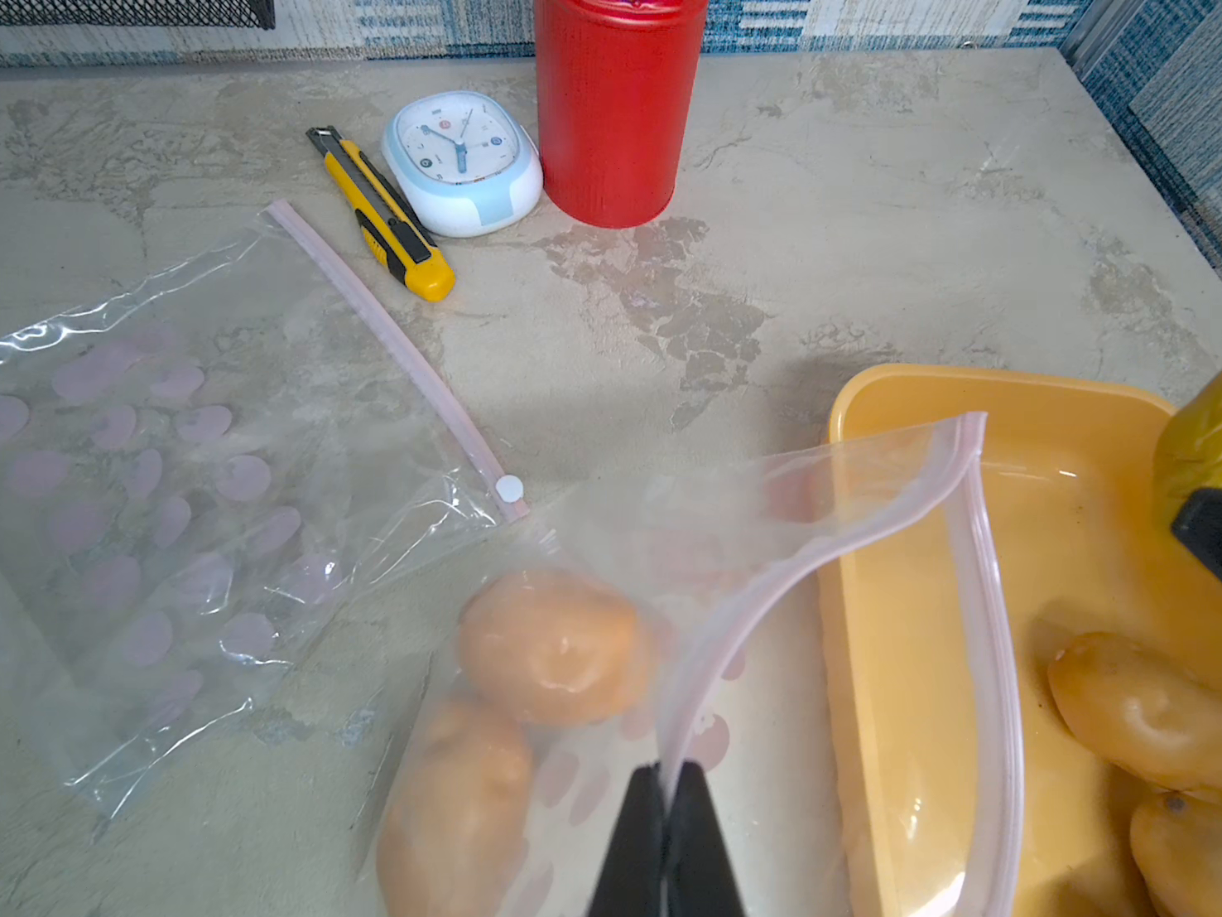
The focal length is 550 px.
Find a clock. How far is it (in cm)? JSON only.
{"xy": [458, 153], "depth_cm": 38.4}
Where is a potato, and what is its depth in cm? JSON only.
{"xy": [1142, 716], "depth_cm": 27.6}
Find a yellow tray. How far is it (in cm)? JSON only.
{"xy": [1093, 567], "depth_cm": 36.6}
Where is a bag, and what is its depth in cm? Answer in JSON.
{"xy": [204, 453], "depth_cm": 31.3}
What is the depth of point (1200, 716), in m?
0.268
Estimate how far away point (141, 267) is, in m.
0.351
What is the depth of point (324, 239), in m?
0.381
